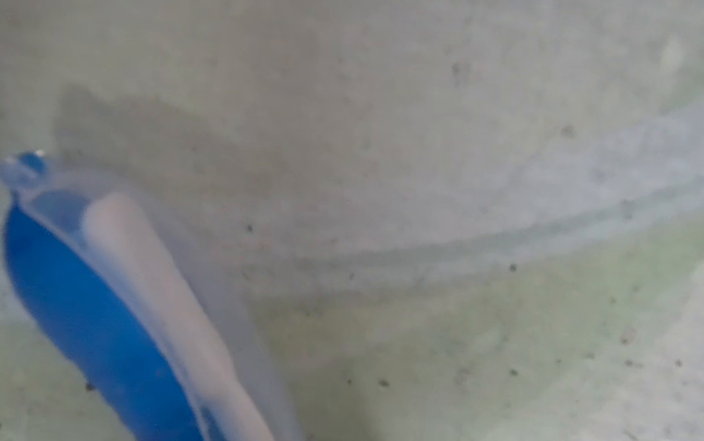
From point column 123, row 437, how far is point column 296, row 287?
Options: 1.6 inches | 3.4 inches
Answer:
1.6 inches
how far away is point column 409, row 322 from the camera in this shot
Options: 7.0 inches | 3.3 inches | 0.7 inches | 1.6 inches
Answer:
3.3 inches
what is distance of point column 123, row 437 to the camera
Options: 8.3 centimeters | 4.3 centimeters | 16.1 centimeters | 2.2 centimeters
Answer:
8.3 centimeters
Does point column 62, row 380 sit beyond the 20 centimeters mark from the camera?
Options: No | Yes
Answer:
No
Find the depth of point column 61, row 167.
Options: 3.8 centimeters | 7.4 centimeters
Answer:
7.4 centimeters
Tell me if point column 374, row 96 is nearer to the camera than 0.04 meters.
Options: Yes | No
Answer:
No
